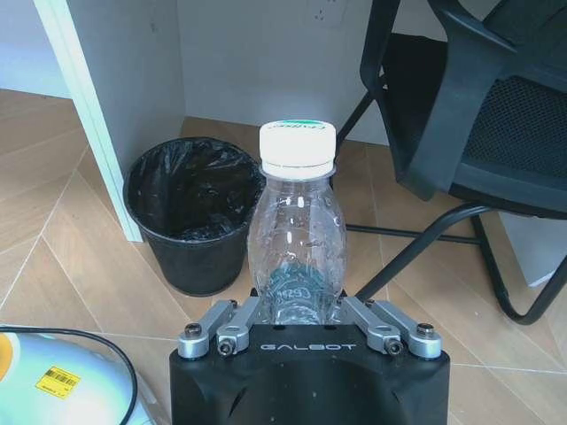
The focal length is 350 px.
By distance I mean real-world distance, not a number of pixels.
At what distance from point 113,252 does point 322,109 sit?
2.287 feet

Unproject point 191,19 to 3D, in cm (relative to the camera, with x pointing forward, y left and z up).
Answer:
(85.6, 21.8, 49.1)

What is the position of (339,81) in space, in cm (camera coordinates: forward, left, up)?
(96.2, -16.8, 37.8)

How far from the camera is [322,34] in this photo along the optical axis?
863 mm

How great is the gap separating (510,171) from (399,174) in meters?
0.135

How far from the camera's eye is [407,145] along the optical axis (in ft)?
1.600

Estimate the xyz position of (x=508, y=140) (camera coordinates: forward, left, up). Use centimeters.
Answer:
(42.5, -28.3, 9.5)

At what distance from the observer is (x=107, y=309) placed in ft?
2.329

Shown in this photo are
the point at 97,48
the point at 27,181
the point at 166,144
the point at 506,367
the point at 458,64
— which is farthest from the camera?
the point at 27,181

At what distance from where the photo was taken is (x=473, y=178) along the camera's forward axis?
1.419 ft

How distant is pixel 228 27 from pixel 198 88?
212mm

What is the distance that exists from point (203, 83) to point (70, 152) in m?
0.412

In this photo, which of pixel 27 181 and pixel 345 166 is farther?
pixel 345 166

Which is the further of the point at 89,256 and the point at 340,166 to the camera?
the point at 340,166

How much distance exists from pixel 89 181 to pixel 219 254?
508 millimetres

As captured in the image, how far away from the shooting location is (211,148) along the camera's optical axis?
2.180 feet

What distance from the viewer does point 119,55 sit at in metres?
0.542

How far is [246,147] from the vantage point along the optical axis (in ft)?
3.452

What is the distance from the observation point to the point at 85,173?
2.947 ft

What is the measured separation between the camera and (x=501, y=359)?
771mm

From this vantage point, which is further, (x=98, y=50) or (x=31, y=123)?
(x=31, y=123)

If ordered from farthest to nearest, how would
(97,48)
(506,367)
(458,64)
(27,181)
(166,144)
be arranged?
(27,181) → (506,367) → (166,144) → (97,48) → (458,64)

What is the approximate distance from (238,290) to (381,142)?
0.693 m
